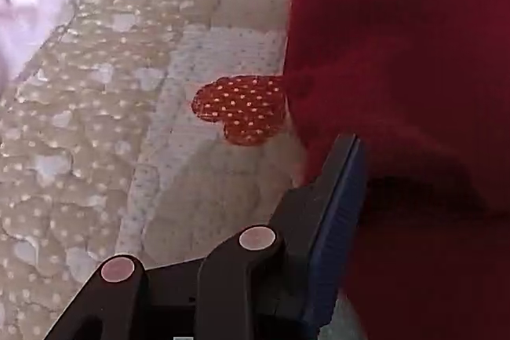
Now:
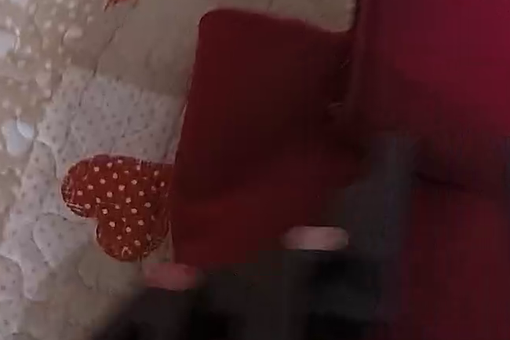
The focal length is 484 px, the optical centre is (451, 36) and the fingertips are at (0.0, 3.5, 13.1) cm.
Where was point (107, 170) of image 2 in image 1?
[229, 87]
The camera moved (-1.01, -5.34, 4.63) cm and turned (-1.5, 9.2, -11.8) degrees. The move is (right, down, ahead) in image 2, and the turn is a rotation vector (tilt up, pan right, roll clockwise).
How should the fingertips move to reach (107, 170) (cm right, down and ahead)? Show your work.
Same point in image 1: (229, 87)
Lens distortion: too large to triangulate
Depth ~ 13.3 cm
Right of the camera ~ -12.0 cm
Down from the camera ~ 4.7 cm
Offset = (right, down, depth) - fingertips = (-12.0, 4.7, 13.3) - (0.0, 3.5, 13.1) = (-12.0, 1.2, 0.2) cm
If I closed now, would that point be between the fingertips? no
